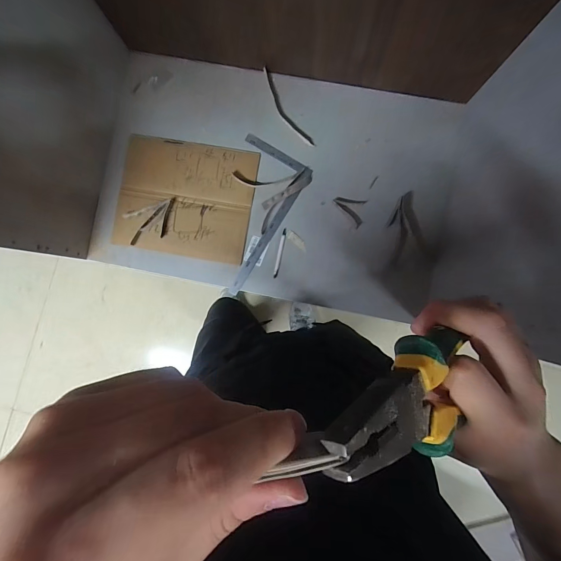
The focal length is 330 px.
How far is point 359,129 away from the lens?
731mm

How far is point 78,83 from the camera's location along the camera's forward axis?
62.5 centimetres

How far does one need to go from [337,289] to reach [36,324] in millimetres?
1381

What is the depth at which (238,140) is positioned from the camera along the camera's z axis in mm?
737

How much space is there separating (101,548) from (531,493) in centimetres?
26.3

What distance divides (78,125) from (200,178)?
0.822 ft

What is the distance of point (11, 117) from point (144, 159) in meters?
0.252

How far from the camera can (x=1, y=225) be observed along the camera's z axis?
0.534 meters

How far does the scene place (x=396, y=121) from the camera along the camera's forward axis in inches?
29.17

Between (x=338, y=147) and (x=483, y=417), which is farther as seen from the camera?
(x=338, y=147)

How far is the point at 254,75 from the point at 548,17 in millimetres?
519

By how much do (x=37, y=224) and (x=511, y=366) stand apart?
0.728 metres

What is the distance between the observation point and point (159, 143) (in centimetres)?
73.7

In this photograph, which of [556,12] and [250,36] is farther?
[250,36]

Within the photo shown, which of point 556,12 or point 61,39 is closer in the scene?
point 556,12

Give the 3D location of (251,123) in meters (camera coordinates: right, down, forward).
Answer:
(-0.065, -0.352, 0.734)

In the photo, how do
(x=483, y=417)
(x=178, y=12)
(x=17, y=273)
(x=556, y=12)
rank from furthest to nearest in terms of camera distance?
1. (x=17, y=273)
2. (x=178, y=12)
3. (x=556, y=12)
4. (x=483, y=417)

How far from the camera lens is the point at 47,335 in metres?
1.413

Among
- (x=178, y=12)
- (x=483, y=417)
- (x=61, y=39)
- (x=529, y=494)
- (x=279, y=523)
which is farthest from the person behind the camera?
(x=178, y=12)

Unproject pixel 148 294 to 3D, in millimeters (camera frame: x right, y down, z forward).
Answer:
(-553, 57, 1371)

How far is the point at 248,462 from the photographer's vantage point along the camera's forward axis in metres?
0.097

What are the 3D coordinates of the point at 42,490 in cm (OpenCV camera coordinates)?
(-6.1, 5.4, 8.4)

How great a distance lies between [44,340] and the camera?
141.4cm
